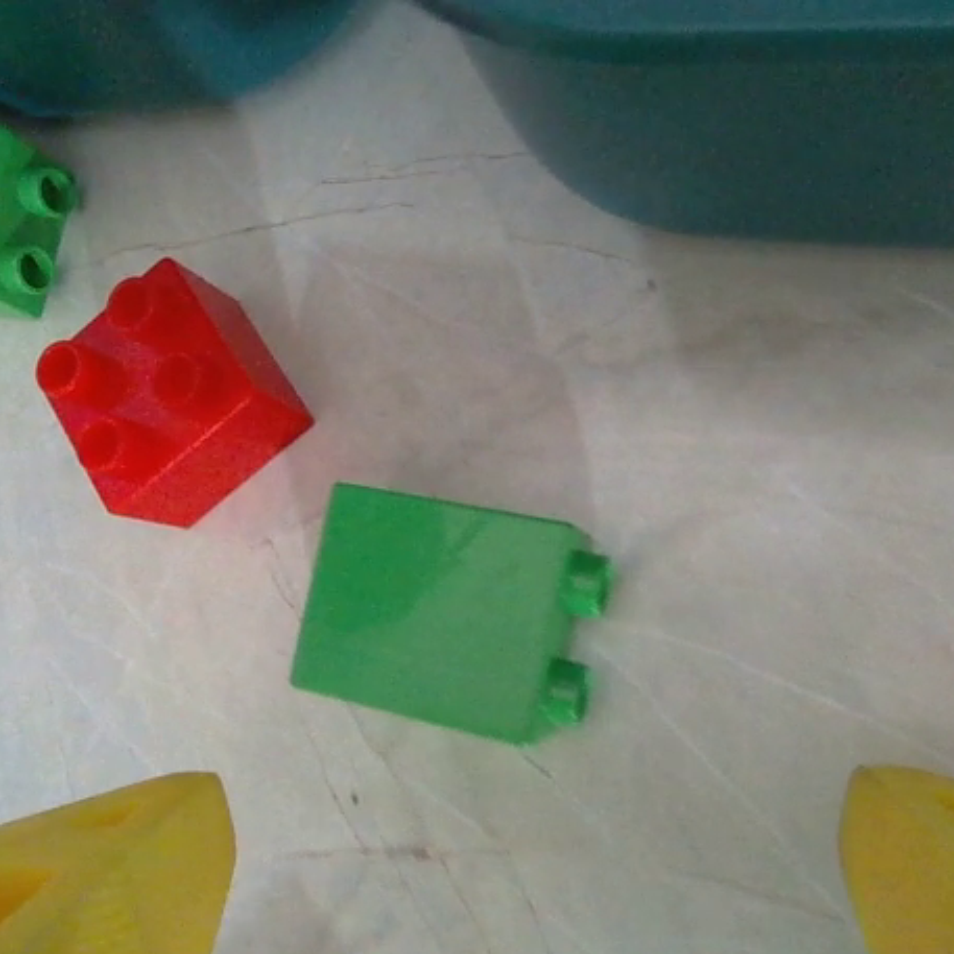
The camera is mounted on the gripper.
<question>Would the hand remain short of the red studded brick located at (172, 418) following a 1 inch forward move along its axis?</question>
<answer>yes</answer>
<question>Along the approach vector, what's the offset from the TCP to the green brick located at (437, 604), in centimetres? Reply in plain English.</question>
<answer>Along the gripper's pointing direction, the green brick located at (437, 604) lies ahead of the fingertips by 3.1 centimetres.</answer>
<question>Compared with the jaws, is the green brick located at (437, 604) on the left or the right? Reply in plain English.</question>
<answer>Relative to my fingers, the green brick located at (437, 604) is on my left.</answer>
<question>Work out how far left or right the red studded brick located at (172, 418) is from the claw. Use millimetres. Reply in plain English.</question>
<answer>Relative to the jaws, the side-to-side position of the red studded brick located at (172, 418) is 57 millimetres to the left.</answer>
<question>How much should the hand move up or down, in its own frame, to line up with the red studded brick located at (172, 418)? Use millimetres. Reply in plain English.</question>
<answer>The gripper's vertical error to the red studded brick located at (172, 418), expressed in its own frame, is 28 millimetres up.</answer>
